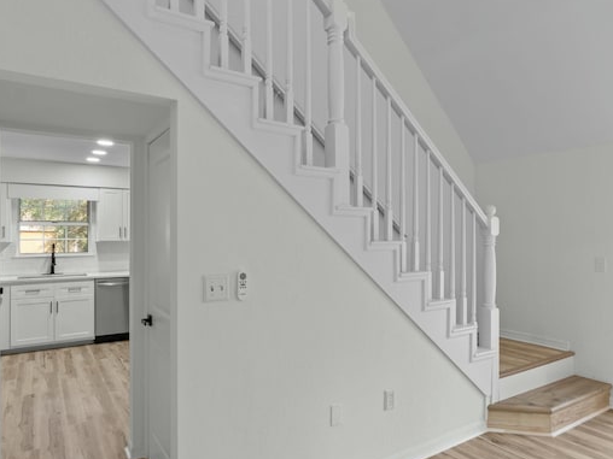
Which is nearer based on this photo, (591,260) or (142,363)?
(142,363)

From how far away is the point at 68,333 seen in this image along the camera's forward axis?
17.4 ft

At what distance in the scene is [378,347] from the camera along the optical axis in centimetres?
242

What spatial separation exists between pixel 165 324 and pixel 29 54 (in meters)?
1.39

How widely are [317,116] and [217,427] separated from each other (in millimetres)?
2210

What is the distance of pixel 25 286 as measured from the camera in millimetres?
5059

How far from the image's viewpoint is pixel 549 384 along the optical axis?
334 cm

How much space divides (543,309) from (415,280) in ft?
6.47

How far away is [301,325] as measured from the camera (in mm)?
2138

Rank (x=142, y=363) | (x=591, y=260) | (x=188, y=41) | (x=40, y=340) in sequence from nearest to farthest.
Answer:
1. (x=188, y=41)
2. (x=142, y=363)
3. (x=591, y=260)
4. (x=40, y=340)

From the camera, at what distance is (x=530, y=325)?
12.8ft

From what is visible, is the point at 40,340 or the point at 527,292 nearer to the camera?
the point at 527,292

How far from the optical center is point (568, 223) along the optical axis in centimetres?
360

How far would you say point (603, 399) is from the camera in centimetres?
328

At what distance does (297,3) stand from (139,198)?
1.87 metres

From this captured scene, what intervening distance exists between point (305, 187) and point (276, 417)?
1142 millimetres

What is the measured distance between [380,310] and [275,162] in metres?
1.05

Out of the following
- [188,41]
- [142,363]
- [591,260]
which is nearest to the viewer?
[188,41]

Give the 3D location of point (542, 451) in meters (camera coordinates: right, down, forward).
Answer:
(1.51, 1.42, 2.67)

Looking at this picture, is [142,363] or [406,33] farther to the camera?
[406,33]

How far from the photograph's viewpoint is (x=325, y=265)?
2.21 meters

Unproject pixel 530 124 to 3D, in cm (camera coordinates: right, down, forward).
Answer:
(195, -91, 363)

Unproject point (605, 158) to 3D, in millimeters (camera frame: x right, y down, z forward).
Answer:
(2410, -574, 3359)
